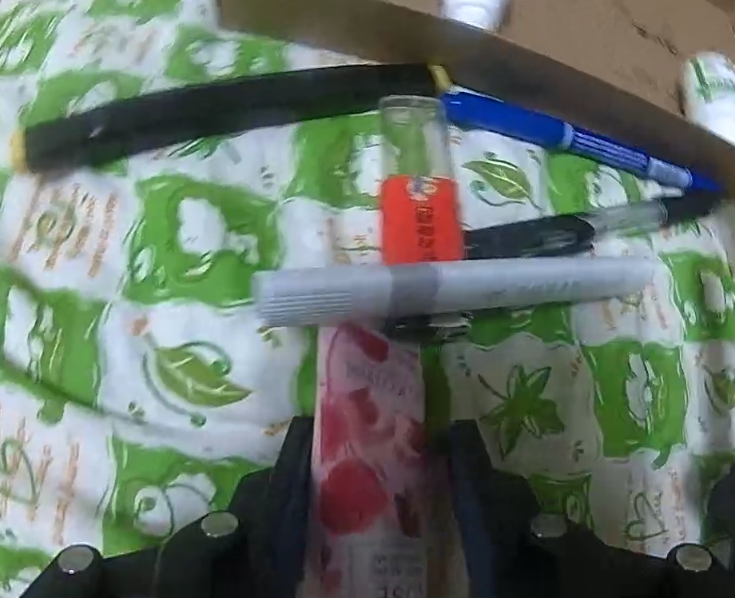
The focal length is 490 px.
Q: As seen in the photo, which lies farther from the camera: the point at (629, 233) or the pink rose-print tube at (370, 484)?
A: The point at (629, 233)
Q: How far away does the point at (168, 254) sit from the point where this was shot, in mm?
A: 123 mm
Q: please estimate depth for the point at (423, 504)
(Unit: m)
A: 0.102 m
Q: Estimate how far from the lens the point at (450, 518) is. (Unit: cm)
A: 11.2 cm
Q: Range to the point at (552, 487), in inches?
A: 4.8 in
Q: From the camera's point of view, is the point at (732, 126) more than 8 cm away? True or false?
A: True
